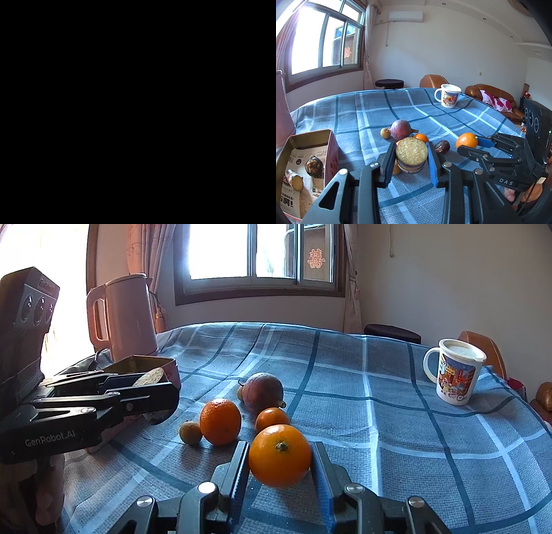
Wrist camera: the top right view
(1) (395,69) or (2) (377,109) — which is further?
(1) (395,69)

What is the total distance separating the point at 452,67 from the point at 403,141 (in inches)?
104.75

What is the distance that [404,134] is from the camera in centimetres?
22.7

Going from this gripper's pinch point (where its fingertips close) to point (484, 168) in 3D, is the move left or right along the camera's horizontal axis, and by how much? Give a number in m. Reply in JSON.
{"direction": "right", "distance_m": 0.095}

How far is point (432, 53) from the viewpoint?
82.54 inches

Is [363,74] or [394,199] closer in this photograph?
[394,199]

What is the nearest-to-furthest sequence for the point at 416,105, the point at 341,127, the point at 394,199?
1. the point at 394,199
2. the point at 341,127
3. the point at 416,105

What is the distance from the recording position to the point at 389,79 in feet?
7.86

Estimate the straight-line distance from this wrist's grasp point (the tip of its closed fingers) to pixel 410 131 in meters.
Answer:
0.11

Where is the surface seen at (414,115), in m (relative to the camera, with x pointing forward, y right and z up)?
(0.372, 0.013, 0.007)

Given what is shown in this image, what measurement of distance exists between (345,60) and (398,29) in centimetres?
142.2

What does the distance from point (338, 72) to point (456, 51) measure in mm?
2533

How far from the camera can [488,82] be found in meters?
2.30

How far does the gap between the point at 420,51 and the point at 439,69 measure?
0.64 m

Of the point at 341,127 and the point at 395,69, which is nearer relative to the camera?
the point at 341,127

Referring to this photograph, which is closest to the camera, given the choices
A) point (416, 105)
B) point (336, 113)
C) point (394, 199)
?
point (394, 199)

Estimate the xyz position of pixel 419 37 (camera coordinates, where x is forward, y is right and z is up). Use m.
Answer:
(1.918, 0.192, 1.867)

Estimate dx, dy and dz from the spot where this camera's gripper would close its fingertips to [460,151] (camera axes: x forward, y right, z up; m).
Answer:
(0.015, 0.076, -0.017)

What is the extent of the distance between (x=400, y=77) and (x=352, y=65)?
1.15 meters

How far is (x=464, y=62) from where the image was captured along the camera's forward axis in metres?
2.13

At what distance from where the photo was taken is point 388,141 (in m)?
0.24

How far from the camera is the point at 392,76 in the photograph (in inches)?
93.26

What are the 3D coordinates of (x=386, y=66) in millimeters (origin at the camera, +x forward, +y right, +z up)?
(2258, -575, 1230)

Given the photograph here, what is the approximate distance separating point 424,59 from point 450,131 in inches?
92.79

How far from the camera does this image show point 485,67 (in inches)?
83.65

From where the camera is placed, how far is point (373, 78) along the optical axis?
2.36 meters

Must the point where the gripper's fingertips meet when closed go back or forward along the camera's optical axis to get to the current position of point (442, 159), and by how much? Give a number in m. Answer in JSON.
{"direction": "back", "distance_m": 0.045}
